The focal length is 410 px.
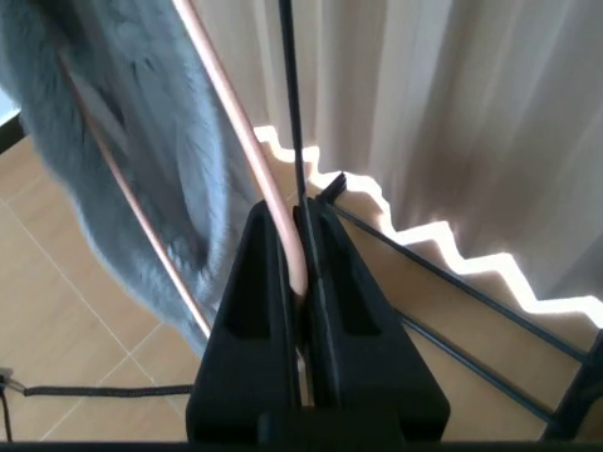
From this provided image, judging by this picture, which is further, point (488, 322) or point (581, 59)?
point (488, 322)

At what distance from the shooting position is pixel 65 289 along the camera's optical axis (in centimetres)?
112.2

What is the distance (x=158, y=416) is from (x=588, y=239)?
0.988 metres

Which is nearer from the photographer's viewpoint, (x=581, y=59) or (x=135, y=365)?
(x=581, y=59)

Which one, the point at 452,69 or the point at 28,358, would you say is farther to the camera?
the point at 28,358

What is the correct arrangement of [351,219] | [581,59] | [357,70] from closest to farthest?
[581,59] < [357,70] < [351,219]

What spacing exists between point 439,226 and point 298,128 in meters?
0.437

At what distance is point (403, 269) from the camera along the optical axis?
103.3cm

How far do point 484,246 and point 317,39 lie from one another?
0.611 meters

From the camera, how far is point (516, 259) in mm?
1004

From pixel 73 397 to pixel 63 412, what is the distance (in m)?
0.040

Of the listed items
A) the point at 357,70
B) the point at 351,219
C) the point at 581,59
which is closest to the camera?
the point at 581,59

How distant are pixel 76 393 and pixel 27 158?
0.921 m

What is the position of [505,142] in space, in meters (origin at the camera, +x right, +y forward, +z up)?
(0.364, 0.767, 0.150)

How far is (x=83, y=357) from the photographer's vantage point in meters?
1.014

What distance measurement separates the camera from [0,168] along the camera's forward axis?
139.2 cm

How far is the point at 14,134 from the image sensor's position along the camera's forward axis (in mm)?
1452

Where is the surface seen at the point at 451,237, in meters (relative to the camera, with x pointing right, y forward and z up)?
(0.372, 1.058, -0.030)

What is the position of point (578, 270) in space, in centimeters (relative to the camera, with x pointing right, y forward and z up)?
(57.5, 90.3, -9.3)

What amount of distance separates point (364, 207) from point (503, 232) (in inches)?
13.16

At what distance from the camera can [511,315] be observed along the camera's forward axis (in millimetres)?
953

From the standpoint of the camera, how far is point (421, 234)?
1.073 m

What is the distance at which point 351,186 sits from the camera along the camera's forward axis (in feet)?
3.812
